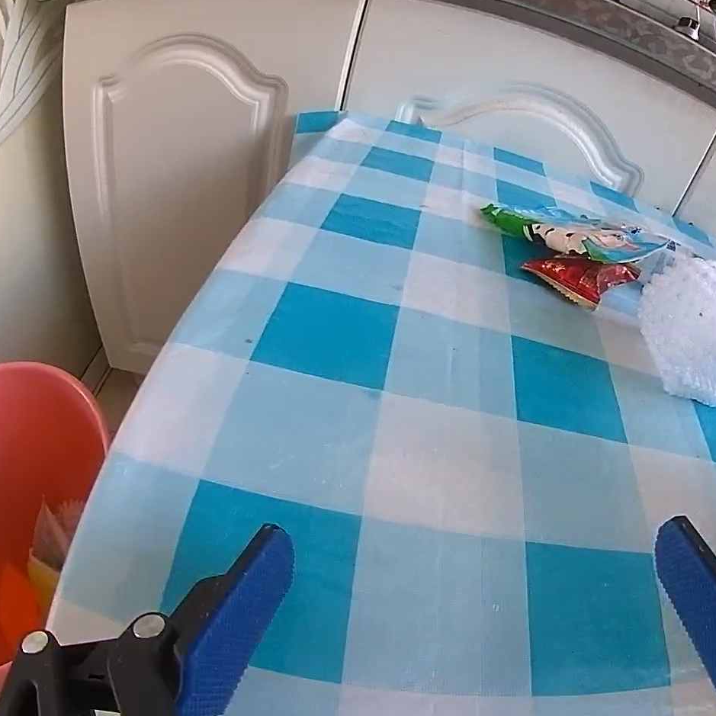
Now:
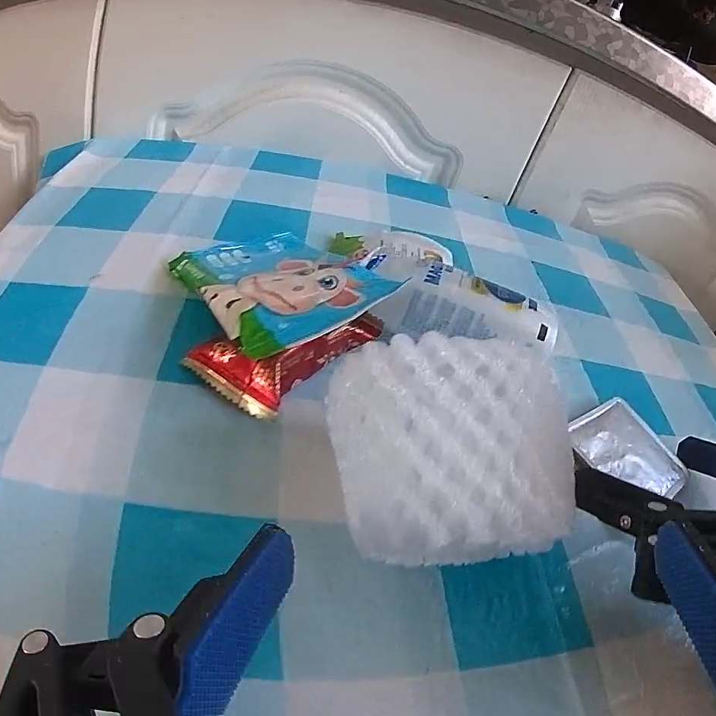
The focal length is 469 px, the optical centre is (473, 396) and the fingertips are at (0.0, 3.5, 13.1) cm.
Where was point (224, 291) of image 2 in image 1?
[556, 228]
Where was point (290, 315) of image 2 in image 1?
[607, 248]
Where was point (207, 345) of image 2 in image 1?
[539, 261]
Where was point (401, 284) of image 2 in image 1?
[659, 246]
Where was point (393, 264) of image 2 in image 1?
[647, 235]
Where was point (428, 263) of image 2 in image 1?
[667, 239]
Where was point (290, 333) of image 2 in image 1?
[612, 256]
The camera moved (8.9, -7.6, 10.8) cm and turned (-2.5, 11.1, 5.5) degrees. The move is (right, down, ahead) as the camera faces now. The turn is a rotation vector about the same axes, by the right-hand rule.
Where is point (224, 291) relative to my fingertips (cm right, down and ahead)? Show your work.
Same point in image 1: (556, 228)
Lens distortion: too large to triangulate
Estimated depth ≈ 16.6 cm
Right of the camera ≈ -10.0 cm
Down from the camera ≈ -4.2 cm
Offset = (right, down, depth) - fingertips = (-10.0, -4.2, 16.6) - (0.0, 3.5, 13.1) = (-10.0, -7.7, 3.5) cm
Between the fingers? no
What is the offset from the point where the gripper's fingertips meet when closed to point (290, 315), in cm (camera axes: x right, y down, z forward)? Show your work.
Same point in image 1: (607, 248)
Lens distortion: too large to triangulate
Estimated depth ≈ 16.4 cm
Right of the camera ≈ -6.9 cm
Down from the camera ≈ -3.0 cm
Offset = (right, down, depth) - fingertips = (-6.9, -3.0, 16.4) - (0.0, 3.5, 13.1) = (-6.9, -6.5, 3.3) cm
Between the fingers? no
